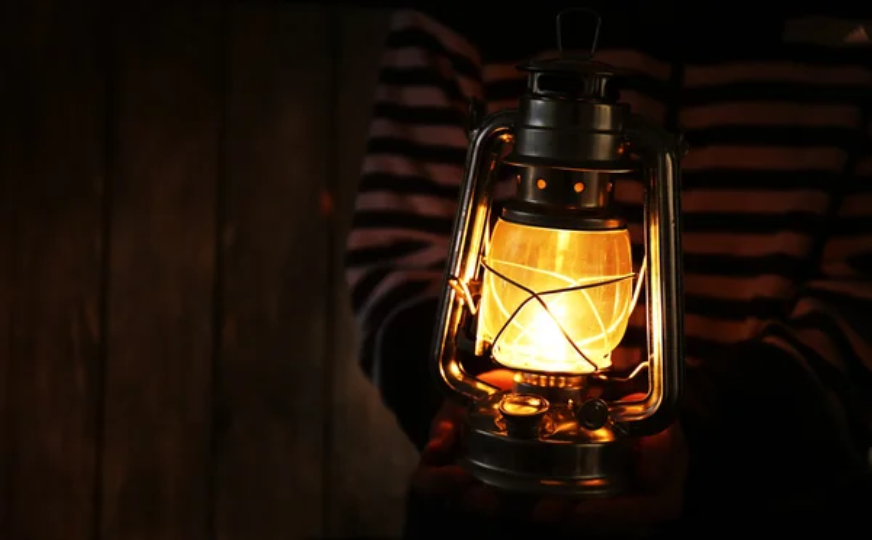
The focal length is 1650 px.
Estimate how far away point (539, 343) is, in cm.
87.7
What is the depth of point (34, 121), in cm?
115.4
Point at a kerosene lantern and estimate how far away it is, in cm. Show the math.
Position in the image: (560, 286)
Edge pixels: (547, 491), (595, 38)
Apparent size = √((595 - 547)² + (491 - 38)²) = 456 px
Actual size ≈ 23.9 cm
Distance from the camera = focal length · actual size / apparent size = 1650 · 23.9 / 456 = 86.5 cm
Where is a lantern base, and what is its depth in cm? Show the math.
Position in the image: (544, 450)
Edge pixels: (464, 434), (627, 468)
Apparent size = √((627 - 464)² + (468 - 434)²) = 167 px
Actual size ≈ 8.7 cm
Distance from the camera = focal length · actual size / apparent size = 1650 · 8.7 / 167 = 86.0 cm
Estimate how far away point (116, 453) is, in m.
1.190
